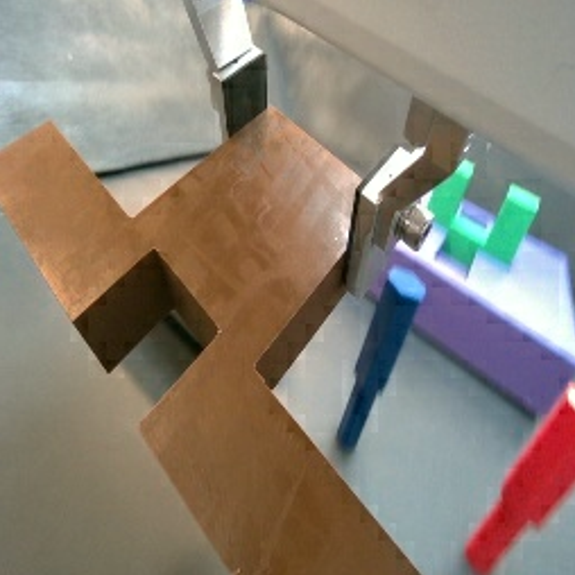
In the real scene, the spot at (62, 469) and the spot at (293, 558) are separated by 15.6 centimetres, point to point.
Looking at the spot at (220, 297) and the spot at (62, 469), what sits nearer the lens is the spot at (220, 297).
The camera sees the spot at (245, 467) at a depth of 9.5 centimetres.
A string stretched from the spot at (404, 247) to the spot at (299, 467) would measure 28.3 centimetres.
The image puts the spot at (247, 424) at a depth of 10.1 centimetres.
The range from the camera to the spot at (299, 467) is 9.6 centimetres.
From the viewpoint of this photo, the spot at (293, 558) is 8.6 centimetres away.
